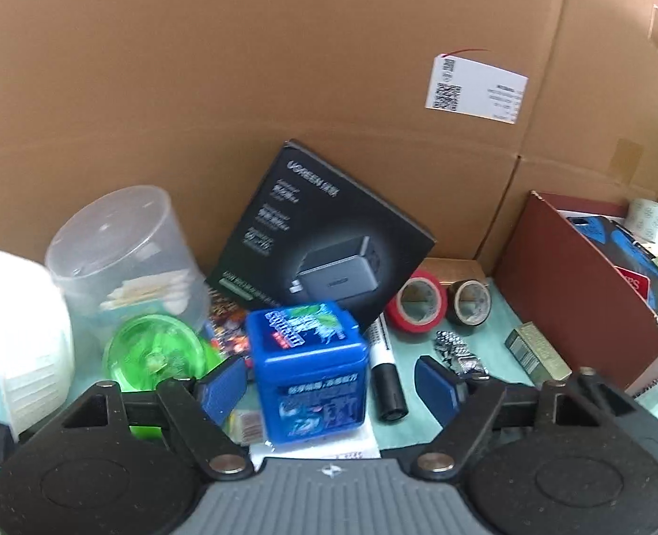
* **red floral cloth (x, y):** no red floral cloth in view
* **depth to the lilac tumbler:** no lilac tumbler in this image
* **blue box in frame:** yes
